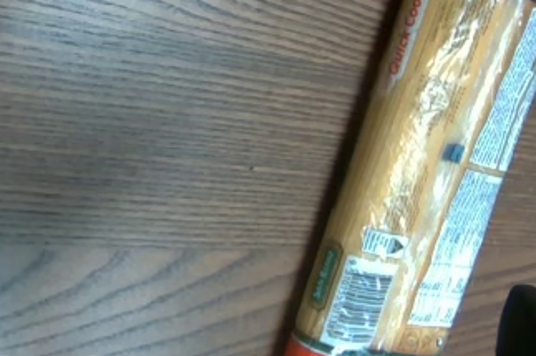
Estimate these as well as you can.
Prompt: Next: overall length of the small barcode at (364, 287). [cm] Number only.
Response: 4.2

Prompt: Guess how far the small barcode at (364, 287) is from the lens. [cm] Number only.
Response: 24.4

